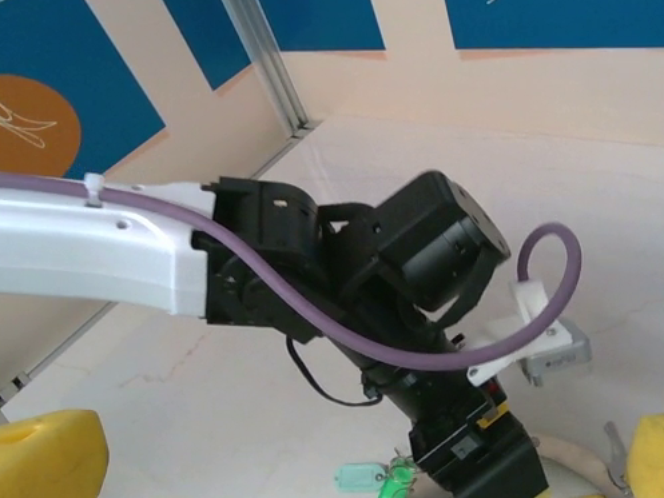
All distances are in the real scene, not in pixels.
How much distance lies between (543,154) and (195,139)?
578 millimetres

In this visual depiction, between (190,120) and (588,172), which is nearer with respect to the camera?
(588,172)

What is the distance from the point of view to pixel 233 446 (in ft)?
1.728

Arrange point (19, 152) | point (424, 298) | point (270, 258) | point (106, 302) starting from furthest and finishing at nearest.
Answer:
point (106, 302), point (19, 152), point (424, 298), point (270, 258)

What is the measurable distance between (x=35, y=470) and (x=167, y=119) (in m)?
0.873

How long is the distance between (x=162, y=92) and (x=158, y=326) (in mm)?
393

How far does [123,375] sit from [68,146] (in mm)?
353

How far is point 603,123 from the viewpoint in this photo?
2.103 ft

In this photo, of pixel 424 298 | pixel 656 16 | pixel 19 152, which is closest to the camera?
pixel 424 298

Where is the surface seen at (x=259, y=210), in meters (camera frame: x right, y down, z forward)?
(-0.040, -0.022, 0.298)

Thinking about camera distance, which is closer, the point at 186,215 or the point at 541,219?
the point at 186,215

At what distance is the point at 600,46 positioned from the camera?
1.905 ft

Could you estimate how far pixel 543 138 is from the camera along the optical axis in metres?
0.708

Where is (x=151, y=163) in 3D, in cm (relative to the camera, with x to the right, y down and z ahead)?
(-29.7, -14.1, 88.3)

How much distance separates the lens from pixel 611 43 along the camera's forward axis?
57.1cm

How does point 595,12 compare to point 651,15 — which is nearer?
point 651,15

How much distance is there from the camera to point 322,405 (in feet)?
1.716

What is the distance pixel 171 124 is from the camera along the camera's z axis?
89.2 centimetres

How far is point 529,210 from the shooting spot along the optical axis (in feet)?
2.021

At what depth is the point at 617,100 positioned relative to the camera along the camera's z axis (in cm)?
61.0

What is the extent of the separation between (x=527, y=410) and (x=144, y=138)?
708mm

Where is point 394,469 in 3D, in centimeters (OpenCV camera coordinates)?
(5.4, 18.8, 44.3)

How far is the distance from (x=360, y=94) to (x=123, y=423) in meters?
0.624
